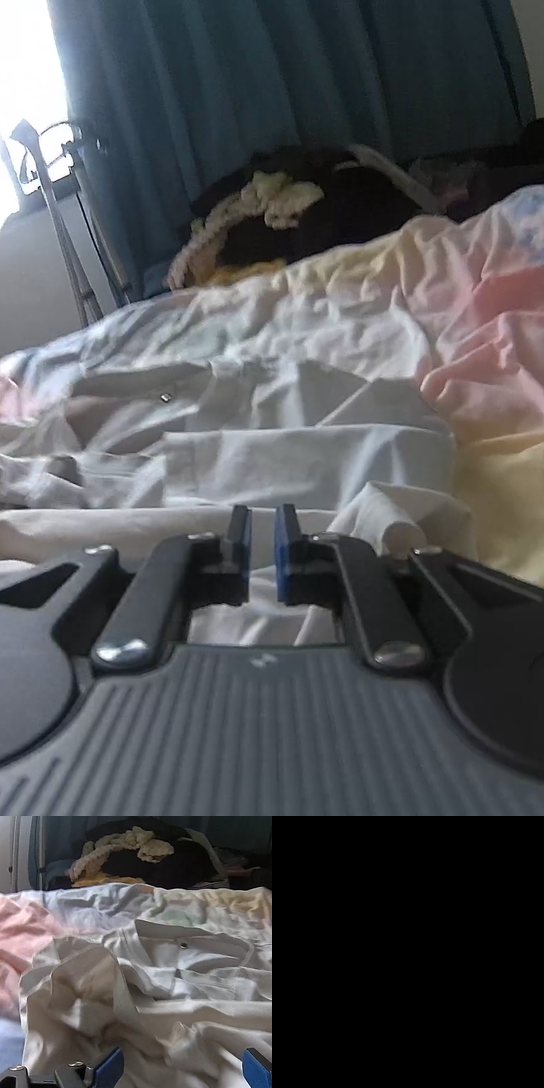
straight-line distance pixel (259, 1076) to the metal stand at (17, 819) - 131.2 cm
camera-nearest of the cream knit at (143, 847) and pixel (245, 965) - Pixel (245, 965)
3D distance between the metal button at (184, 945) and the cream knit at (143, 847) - 95.6 cm
